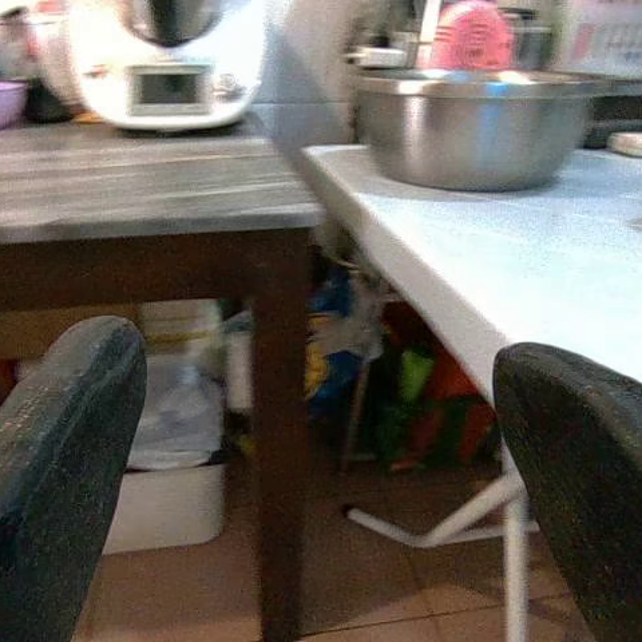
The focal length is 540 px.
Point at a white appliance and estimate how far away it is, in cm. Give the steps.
Position in the image: (198, 83)
Edges: (70, 65), (262, 65)
Size in pixels = 262 - 70 = 192 px
Physical size ~ 28.3 cm
Depth = focal length * physical size / size in pixels = 540 * 28.3 / 192 = 79.6 cm
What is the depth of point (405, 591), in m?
0.929
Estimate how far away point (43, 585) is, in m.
0.064
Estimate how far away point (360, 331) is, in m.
0.876
